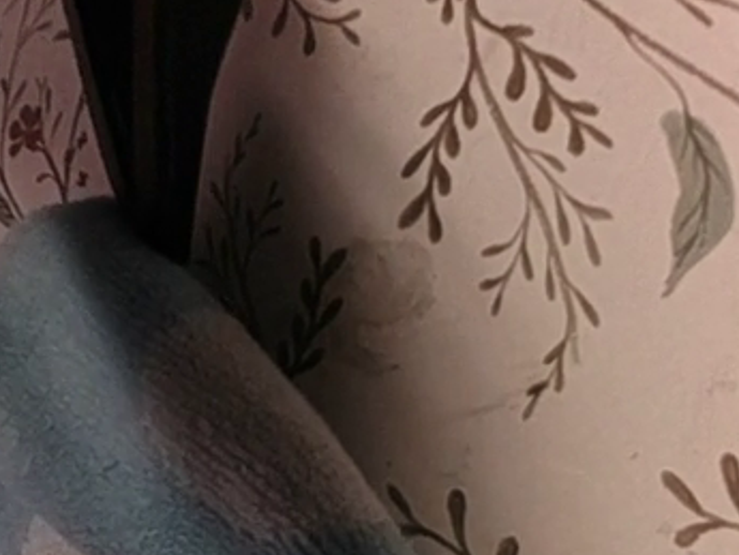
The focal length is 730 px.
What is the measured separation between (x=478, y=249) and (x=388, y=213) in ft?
0.06

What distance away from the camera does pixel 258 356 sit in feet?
0.36

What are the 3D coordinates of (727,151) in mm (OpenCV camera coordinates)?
(53, -20, 99)

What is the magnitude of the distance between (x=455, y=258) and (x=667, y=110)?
0.04m

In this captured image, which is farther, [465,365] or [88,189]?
[88,189]

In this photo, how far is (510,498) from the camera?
10.4 cm

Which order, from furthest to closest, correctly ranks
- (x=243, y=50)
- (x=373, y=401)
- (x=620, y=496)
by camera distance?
1. (x=243, y=50)
2. (x=373, y=401)
3. (x=620, y=496)

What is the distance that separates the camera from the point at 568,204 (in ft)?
0.36

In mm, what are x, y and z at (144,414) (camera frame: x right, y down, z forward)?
(-33, 20, 103)

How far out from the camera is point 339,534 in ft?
0.29

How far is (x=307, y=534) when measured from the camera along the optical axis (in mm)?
90

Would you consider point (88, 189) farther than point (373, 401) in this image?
Yes

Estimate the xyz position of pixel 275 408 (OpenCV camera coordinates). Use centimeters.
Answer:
(-1.4, 1.8, 10.2)

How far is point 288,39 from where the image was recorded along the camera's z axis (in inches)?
5.59

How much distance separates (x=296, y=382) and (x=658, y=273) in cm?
6.3

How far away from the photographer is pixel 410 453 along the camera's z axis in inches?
4.43

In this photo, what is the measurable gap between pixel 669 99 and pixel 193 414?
0.09 metres

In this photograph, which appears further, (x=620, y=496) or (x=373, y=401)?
(x=373, y=401)

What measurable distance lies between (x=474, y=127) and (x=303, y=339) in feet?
0.15

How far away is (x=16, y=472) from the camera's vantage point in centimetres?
11.6

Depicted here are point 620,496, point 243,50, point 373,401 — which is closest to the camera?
point 620,496

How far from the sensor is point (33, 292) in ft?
0.38
